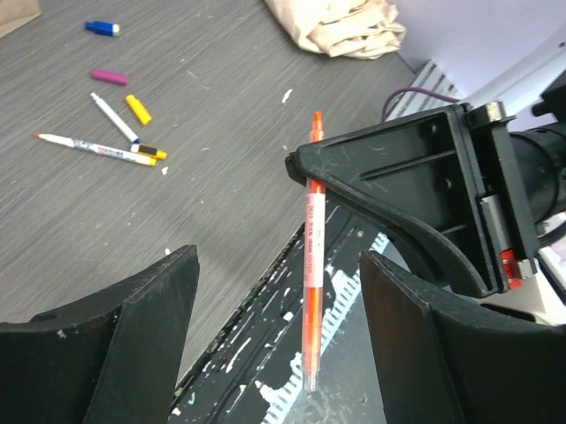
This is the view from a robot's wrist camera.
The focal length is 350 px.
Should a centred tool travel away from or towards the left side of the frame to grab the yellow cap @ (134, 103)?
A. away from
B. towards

B

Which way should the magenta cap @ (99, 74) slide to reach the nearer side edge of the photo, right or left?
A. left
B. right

A

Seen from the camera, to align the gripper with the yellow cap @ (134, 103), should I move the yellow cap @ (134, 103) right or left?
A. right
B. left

A

